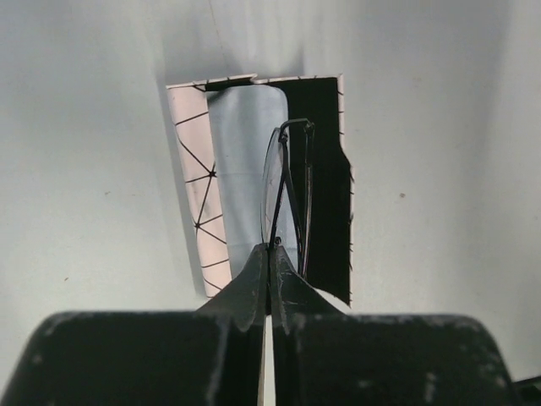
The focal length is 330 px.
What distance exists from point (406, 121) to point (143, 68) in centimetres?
18.2

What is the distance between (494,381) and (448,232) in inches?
11.23

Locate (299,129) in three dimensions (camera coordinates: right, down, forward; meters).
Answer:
(0.017, -0.049, 0.214)

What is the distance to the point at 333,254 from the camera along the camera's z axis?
0.228 meters

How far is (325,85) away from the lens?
193mm

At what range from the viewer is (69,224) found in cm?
21.8

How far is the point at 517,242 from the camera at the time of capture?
11.96 inches

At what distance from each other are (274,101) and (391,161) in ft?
0.338

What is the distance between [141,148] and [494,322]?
372 millimetres

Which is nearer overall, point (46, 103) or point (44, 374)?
point (44, 374)

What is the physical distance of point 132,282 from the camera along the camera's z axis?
24.2 cm

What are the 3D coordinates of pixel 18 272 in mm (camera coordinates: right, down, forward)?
(-174, 46, 222)

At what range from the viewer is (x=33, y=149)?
0.199 meters

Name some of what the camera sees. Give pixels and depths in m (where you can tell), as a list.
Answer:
- sunglasses [287, 194]
- blue cloth [241, 161]: 0.225 m

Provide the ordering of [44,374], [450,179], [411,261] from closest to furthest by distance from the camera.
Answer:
1. [44,374]
2. [450,179]
3. [411,261]

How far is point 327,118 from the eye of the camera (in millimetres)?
200

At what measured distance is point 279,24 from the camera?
0.203 metres

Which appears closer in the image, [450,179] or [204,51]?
[204,51]
